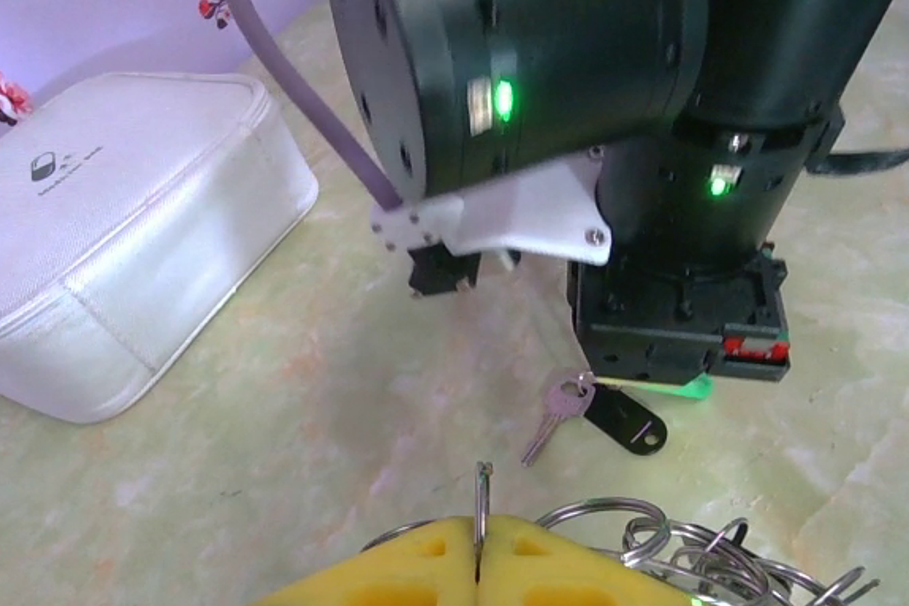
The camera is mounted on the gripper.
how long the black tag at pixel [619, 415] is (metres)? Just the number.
0.039
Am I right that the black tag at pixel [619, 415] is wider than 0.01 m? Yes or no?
Yes
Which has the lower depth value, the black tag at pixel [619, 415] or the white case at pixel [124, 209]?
black tag
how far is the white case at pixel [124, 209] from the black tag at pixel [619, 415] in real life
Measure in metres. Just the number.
0.309
